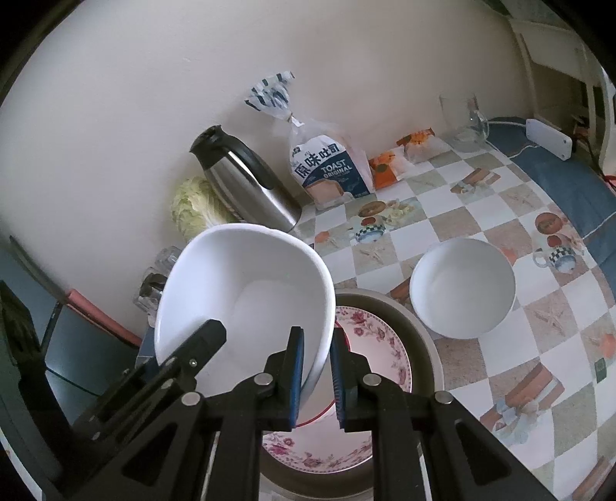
Q1. Which object, the spot at pixel (133, 215) or the wider grey dish at (422, 347), has more distance to the camera?
A: the spot at pixel (133, 215)
B: the wider grey dish at (422, 347)
A1. A

Q2. Camera distance of the table at (481, 362)?
A: 11 inches
B: 7 inches
A2. B

Q3. how far away is the spot at pixel (428, 227) from the spot at pixel (295, 141)
A: 19 inches
B: 6 inches
C: 11 inches
D: 34 inches
A3. C

Q4. Roughly how far is the table at (481, 362) from the wider grey dish at (422, 347) in the actual scene?
A: 2 inches
B: 10 inches
C: 6 inches
D: 3 inches
A4. D

Q5. please estimate depth for the spot at pixel (459, 191)
A: 21 inches
B: 13 inches
C: 54 inches
D: 33 inches
A5. B

